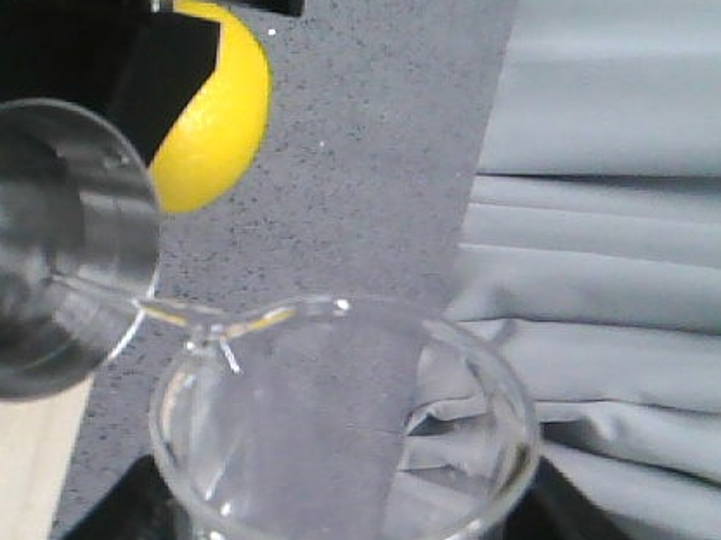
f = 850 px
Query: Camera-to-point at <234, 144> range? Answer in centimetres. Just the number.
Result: 29.1
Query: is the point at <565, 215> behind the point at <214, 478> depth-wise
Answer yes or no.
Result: Yes.
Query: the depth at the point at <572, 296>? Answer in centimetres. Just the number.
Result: 58.2
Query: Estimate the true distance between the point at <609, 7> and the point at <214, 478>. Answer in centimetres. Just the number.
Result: 59.2
